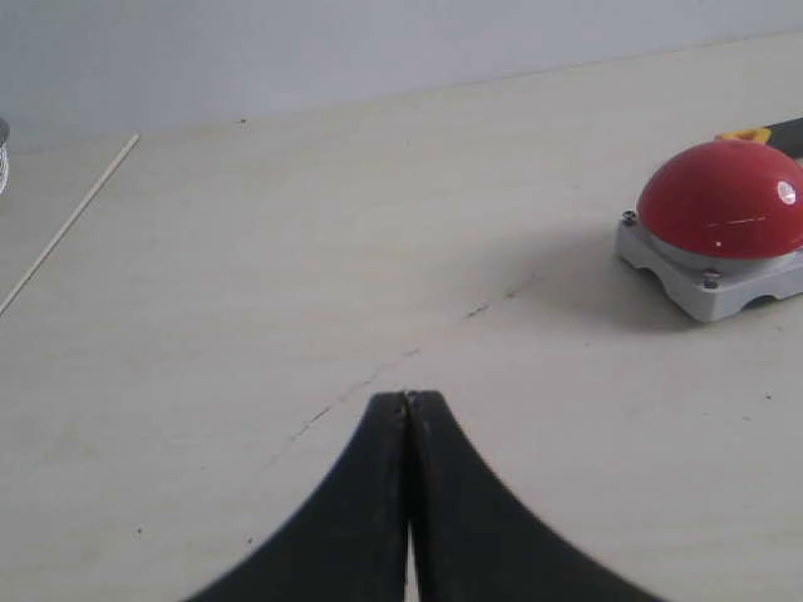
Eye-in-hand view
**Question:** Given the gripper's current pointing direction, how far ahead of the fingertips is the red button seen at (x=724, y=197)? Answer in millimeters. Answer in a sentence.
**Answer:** To be level with the red button seen at (x=724, y=197), the gripper must still advance 196mm.

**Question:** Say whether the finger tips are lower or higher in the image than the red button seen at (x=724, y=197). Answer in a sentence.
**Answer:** The finger tips are lower in the image.

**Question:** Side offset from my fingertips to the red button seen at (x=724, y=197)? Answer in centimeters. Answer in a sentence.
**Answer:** The lateral shift required before the jaws line up with the red button seen at (x=724, y=197) is 15.6cm to the right.

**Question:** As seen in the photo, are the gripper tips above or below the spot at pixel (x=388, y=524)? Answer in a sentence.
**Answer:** In the photo, the gripper tips are above the spot at pixel (x=388, y=524).

